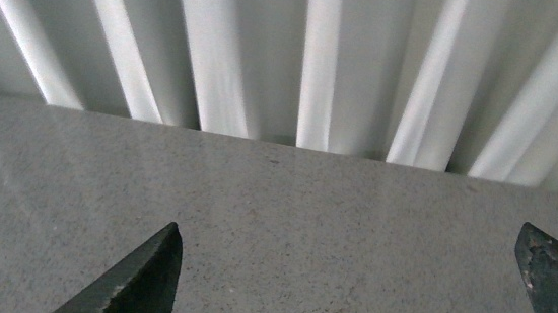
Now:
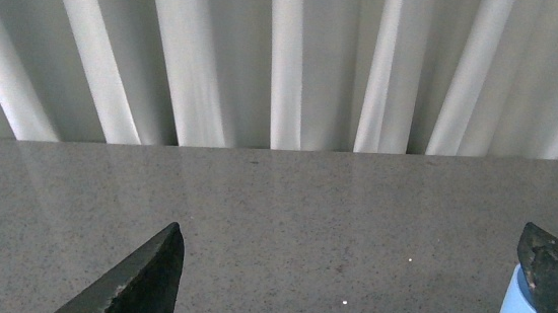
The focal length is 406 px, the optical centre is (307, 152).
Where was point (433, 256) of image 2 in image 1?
out of view
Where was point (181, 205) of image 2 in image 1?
[188, 205]
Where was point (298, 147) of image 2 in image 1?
[325, 148]
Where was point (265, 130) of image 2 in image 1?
[293, 121]
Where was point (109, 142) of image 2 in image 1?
[131, 117]
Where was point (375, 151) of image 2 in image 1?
[411, 164]
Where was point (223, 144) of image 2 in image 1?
[246, 134]
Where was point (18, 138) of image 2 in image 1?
[46, 101]
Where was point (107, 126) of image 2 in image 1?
[129, 101]
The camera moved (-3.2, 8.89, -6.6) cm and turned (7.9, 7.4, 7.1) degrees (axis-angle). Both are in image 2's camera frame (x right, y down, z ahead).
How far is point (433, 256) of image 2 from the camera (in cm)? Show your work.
Match in image 1: out of view, so can't triangulate
Depth ≈ 47.8 cm
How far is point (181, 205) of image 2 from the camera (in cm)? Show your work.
Match in image 1: (188, 205)
Lens distortion: small
With the camera's turn undone = (188, 205) rotated by (-7.9, -7.4, -7.1) degrees = (136, 286)
Shift in y = 286 − 205 = 81 px
Pixels from centre = 286 − 152 = 134 px
Depth = (focal length × move down − pixels from centre × move ahead) ÷ shift = (406 × 8.89 − 134 × (-6.6)) ÷ 81 = (3609.34 − (-884.4)) ÷ 81 = 4493.74 ÷ 81 = 55.5 cm
